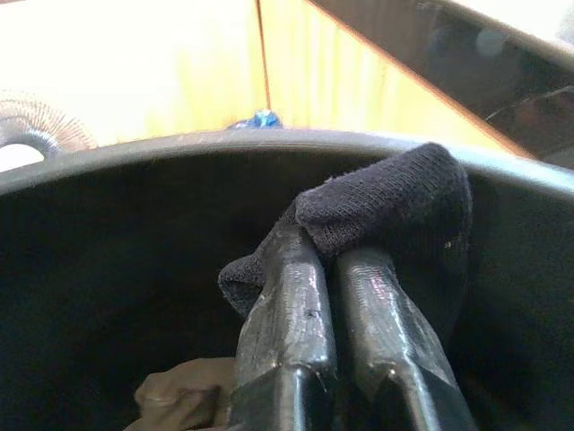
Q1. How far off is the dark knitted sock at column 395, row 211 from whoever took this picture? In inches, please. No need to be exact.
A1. 3 in

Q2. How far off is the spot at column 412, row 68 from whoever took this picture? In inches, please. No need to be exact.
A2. 21 in

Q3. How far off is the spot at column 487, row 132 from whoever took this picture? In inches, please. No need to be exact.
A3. 17 in

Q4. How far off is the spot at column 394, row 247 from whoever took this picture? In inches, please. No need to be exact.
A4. 3 in

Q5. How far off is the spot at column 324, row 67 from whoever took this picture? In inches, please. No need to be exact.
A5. 32 in

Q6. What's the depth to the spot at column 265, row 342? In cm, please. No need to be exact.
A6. 6 cm

